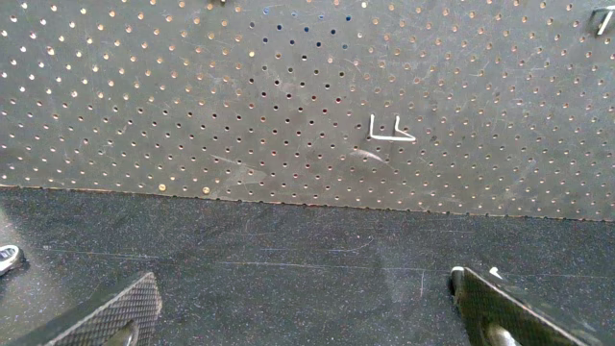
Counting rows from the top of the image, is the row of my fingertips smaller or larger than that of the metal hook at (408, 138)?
larger
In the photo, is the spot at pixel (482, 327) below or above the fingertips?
below
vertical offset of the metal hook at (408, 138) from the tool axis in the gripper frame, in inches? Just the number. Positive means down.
+1.6
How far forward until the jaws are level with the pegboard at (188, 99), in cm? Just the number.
24.7
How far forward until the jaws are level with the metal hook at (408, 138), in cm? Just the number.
25.2
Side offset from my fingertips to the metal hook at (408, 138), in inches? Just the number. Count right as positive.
+3.9
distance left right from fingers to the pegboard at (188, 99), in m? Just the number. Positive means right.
-0.134
